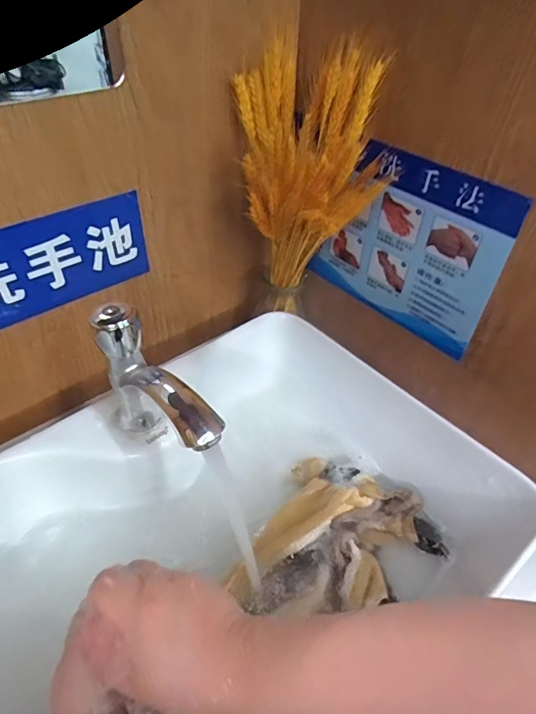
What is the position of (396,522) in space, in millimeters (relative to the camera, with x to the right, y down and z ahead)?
(133, 172, 474)

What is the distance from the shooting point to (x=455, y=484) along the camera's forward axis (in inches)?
18.56

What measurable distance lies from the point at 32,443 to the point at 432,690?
385mm

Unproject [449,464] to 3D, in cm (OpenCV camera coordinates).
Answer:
(18.8, 11.2, 47.4)

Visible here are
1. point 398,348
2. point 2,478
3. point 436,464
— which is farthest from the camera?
point 398,348

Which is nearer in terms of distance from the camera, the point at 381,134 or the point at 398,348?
the point at 381,134

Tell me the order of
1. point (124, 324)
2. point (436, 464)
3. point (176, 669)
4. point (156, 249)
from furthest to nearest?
point (156, 249) → point (436, 464) → point (124, 324) → point (176, 669)

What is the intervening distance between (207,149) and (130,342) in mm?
255

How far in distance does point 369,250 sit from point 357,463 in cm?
25.5

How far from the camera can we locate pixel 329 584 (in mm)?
423

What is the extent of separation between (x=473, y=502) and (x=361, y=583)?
14.1 cm

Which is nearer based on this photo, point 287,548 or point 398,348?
point 287,548

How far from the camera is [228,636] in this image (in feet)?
0.927

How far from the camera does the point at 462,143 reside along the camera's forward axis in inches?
16.43

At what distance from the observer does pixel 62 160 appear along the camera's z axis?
1.343ft

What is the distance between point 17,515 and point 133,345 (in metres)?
0.218

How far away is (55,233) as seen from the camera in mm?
442

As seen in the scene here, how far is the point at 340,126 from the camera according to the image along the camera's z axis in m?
0.465

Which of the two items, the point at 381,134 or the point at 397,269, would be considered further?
the point at 397,269

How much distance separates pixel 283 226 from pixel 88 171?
0.203 metres

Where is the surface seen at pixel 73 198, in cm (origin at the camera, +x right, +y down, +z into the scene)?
(-18.4, -15.0, 43.3)

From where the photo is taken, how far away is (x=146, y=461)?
1.437 feet

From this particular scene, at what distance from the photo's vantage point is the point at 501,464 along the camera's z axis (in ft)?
1.432
